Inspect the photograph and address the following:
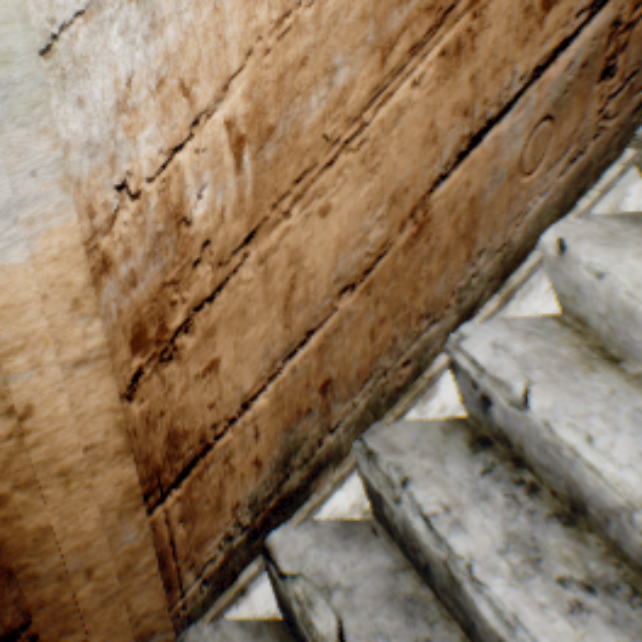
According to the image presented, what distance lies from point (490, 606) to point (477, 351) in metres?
0.48

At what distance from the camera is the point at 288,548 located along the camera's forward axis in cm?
187

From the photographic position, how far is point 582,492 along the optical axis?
1655 millimetres

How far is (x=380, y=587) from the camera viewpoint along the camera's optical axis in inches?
71.2

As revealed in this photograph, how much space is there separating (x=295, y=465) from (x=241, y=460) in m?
0.15

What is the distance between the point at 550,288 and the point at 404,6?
0.81m

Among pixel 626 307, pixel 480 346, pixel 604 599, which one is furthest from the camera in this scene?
pixel 480 346

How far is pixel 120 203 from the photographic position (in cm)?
121

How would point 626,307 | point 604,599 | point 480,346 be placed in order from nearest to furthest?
point 604,599 → point 626,307 → point 480,346

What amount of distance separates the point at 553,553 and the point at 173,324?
0.82 meters

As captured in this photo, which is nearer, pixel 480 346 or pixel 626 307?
pixel 626 307

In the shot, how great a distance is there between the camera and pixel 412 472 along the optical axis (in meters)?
1.79

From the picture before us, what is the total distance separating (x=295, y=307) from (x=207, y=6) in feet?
2.11

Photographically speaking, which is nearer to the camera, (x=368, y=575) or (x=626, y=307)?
(x=626, y=307)

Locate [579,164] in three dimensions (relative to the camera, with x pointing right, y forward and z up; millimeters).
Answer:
(546, 1773, 355)

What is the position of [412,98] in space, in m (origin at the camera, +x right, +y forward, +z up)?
(0.16, 1.41, 0.41)

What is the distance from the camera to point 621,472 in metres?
1.58

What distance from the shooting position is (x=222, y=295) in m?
1.43

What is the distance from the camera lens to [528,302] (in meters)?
1.87

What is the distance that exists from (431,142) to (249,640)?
3.83 feet

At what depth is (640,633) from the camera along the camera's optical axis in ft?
5.11

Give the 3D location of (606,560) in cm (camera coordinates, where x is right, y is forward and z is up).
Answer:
(49, 165, -40)
